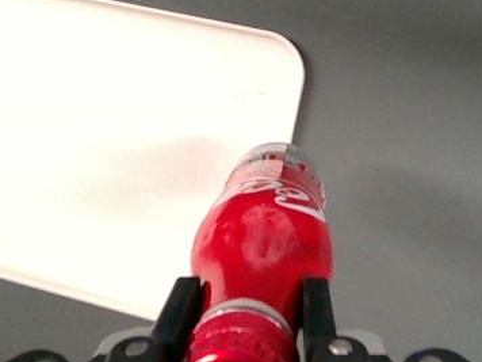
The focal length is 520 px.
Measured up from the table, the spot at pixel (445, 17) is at 0.0 cm.
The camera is 43.6 cm above the table.
